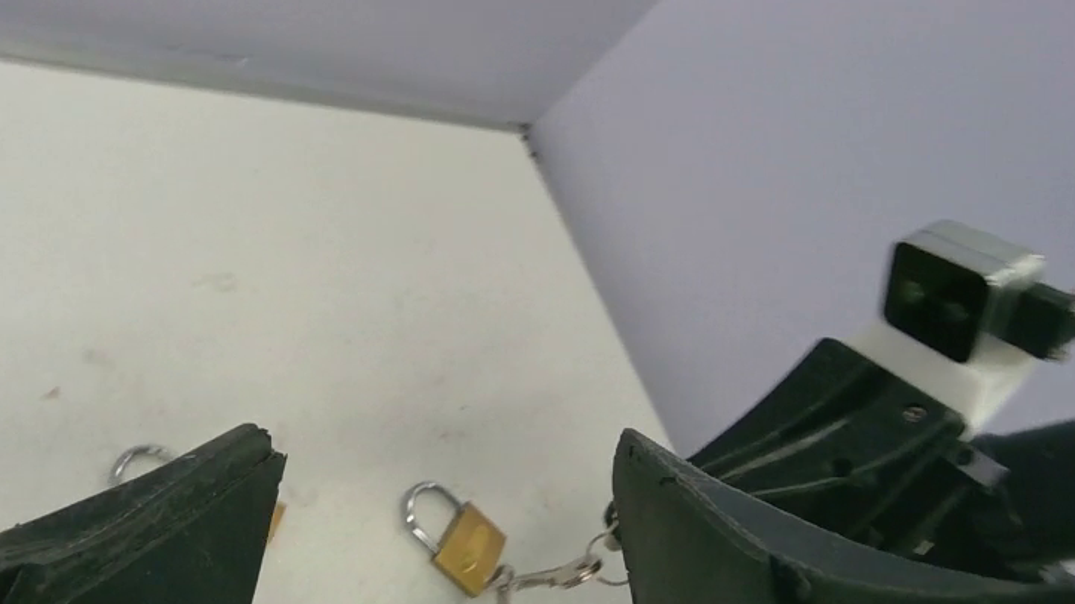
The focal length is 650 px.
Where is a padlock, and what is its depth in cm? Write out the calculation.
Pixel: (467, 552)
Endpoints: (407, 492), (494, 572)
Apparent size = √((494 − 407)² + (572 − 492)²) = 118 px
Actual size ≈ 10.2 cm
Distance = focal length × actual size ÷ apparent size = 650 × 10.2 ÷ 118 = 56.2 cm
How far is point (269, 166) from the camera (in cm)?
61.8
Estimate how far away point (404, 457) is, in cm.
57.4
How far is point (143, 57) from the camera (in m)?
0.585
